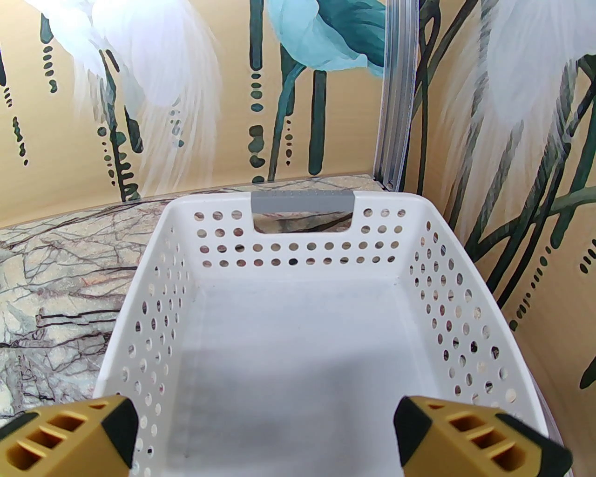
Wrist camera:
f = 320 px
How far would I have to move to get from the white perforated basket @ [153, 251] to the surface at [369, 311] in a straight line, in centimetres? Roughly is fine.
17 cm
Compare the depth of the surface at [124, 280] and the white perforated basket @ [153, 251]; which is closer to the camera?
the white perforated basket @ [153, 251]
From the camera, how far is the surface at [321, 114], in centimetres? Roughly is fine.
42 cm
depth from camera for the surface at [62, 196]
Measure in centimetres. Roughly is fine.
40 cm
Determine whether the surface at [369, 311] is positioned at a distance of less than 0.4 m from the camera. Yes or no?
yes
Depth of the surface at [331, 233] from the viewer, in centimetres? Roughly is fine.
25 cm
